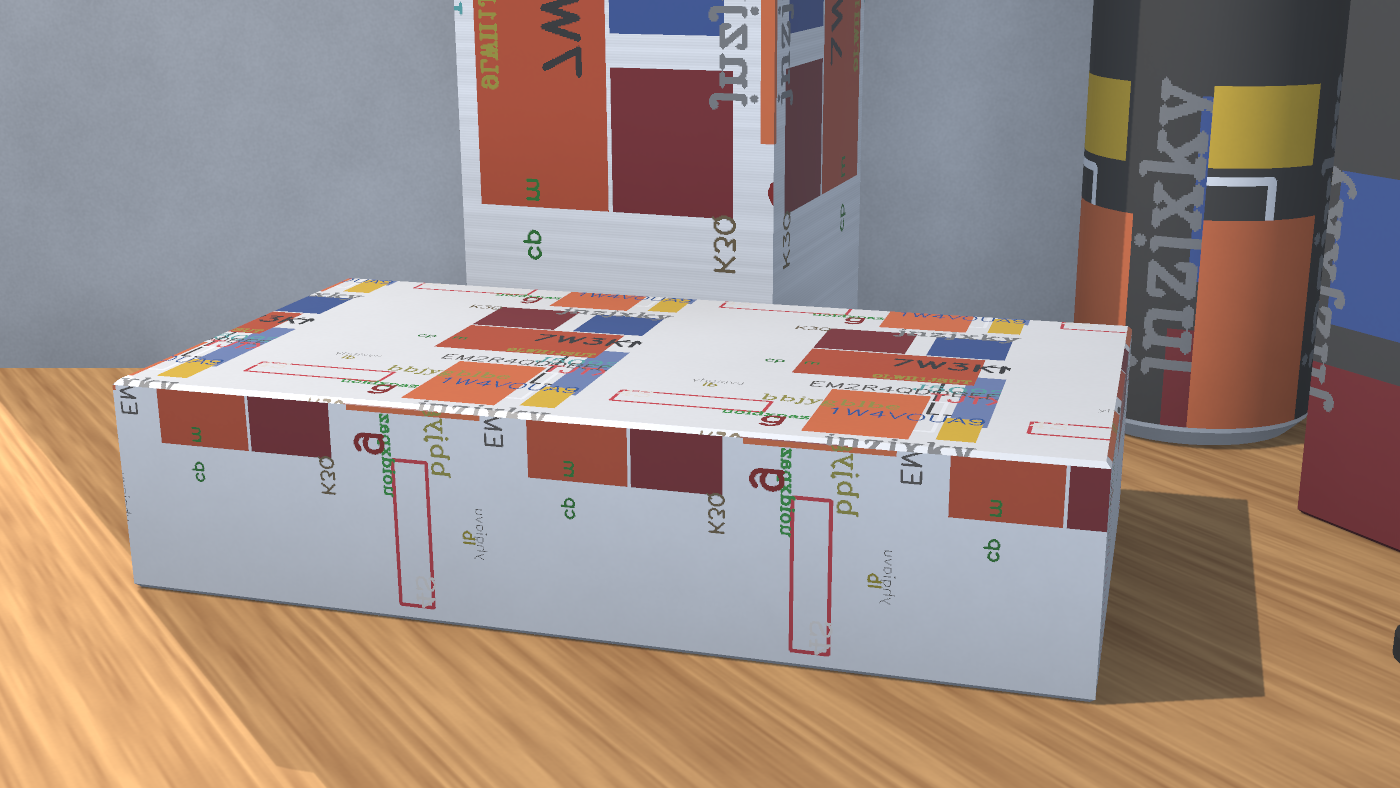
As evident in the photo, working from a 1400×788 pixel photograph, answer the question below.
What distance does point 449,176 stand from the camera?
0.405m

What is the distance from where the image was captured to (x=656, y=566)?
254 millimetres

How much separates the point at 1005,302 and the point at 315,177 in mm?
175

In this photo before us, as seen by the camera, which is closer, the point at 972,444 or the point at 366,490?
the point at 972,444

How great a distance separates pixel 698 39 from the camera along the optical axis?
31.6cm

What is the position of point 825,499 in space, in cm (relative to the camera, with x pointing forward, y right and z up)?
(24.3, 1.9, -1.6)

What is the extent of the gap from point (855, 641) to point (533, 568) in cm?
5.2

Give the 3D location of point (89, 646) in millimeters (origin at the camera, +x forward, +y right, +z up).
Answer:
(261, -97, -40)

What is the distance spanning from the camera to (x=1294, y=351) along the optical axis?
0.351 meters

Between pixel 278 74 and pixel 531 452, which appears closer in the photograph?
pixel 531 452

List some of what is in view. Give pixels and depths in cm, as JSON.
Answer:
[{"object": "box", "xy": [650, 475], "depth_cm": 25.0}]

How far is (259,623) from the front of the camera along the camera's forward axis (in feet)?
0.883

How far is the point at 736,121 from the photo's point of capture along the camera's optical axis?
318mm

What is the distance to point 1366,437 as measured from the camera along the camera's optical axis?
299 millimetres

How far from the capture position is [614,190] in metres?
0.330

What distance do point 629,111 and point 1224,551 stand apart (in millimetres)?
141

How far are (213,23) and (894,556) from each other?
240 millimetres

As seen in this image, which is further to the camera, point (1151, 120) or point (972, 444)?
point (1151, 120)
